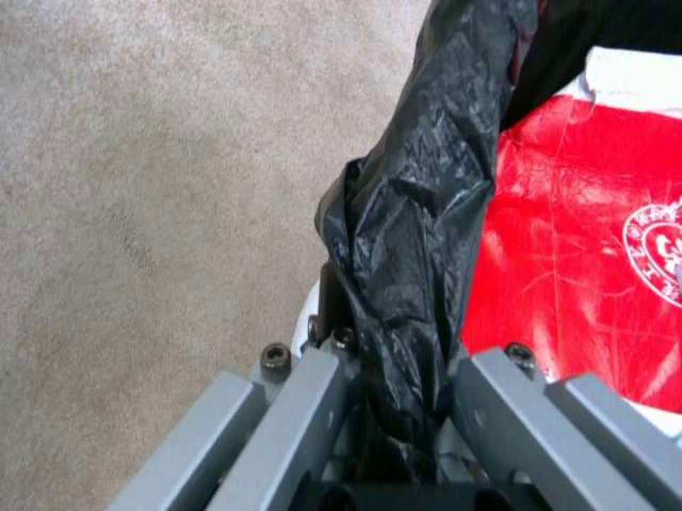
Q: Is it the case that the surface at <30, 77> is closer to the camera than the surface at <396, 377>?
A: no
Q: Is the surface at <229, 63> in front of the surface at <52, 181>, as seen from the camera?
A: no
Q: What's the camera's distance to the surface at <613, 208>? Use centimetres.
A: ~13.1 cm
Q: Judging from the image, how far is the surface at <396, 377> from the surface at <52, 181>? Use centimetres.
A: ~49.4 cm
